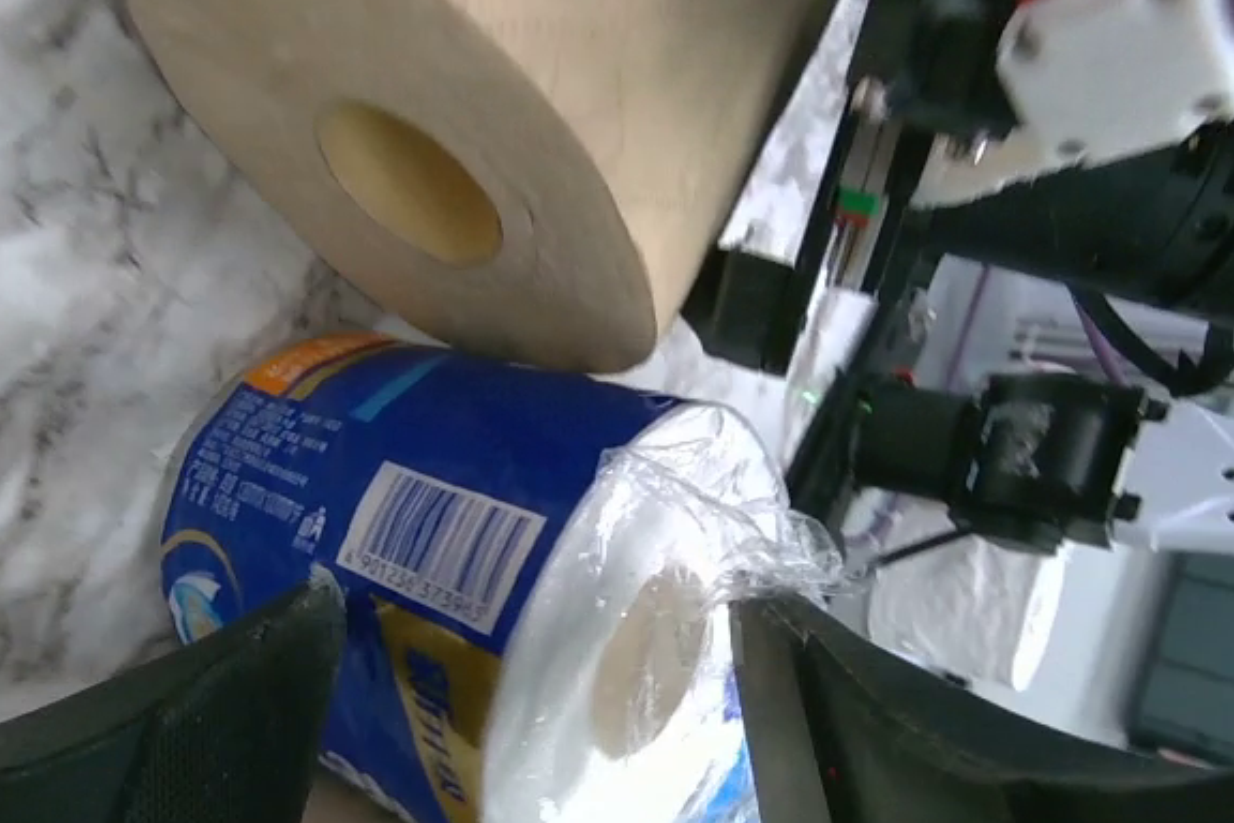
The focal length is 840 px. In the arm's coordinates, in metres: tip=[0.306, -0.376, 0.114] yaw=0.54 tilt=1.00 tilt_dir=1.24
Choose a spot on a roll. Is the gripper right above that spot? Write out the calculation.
Roll: pixel (534, 701)
Where the gripper would land: (537, 591)
Gap right in the picture ≈ -0.016 m
Gap up in the picture ≈ -0.010 m
Picture right, in the arm's axes = (cos(yaw), sin(yaw)) = (cos(0.54), sin(0.54)) = (0.858, 0.514)
Picture up, in the arm's axes = (-sin(yaw), cos(yaw)) = (-0.514, 0.858)
Move = gap right × picture right + gap up × picture up = -0.016 × (0.858, 0.514) + (-0.010) × (-0.514, 0.858) = (-0.009, -0.017) m
Target = tip + move = (0.306, -0.376) + (-0.009, -0.017) = (0.297, -0.393) m
Distance to move = √((-0.009)² + (-0.017)²) = 0.019 m
Lined up (within 0.02 m)? 0.019 < 0.02, so yes
